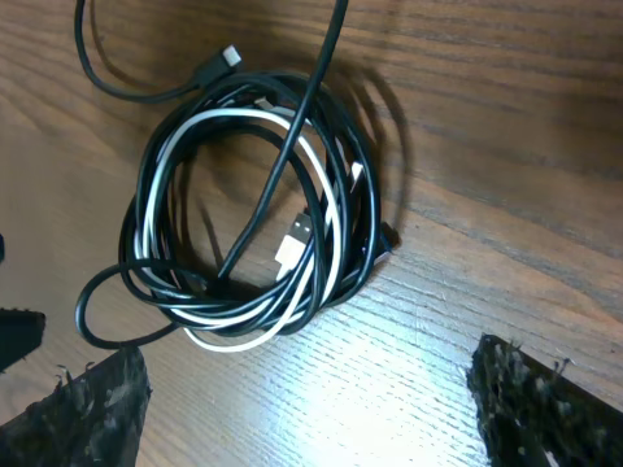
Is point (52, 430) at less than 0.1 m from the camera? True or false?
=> true
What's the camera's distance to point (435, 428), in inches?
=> 7.0 in
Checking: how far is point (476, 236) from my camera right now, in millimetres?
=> 167 mm
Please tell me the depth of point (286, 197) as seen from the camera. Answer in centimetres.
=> 20.4 cm
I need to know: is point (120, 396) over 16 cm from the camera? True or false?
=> false
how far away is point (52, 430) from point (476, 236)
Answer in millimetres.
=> 150 mm
